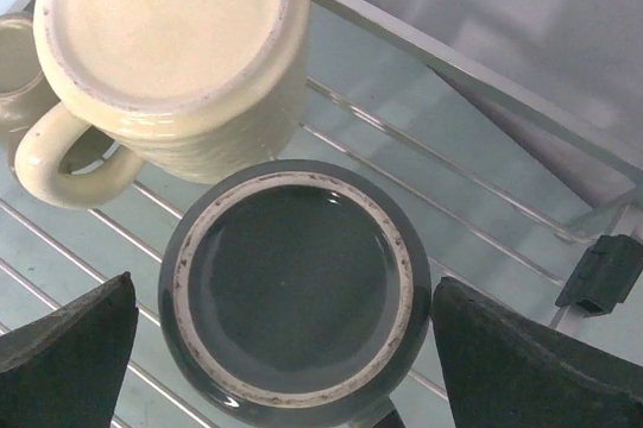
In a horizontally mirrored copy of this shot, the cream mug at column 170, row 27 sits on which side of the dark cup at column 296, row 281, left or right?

right

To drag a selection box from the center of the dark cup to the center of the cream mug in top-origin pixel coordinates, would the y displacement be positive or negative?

negative

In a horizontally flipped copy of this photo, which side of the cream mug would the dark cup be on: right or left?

left

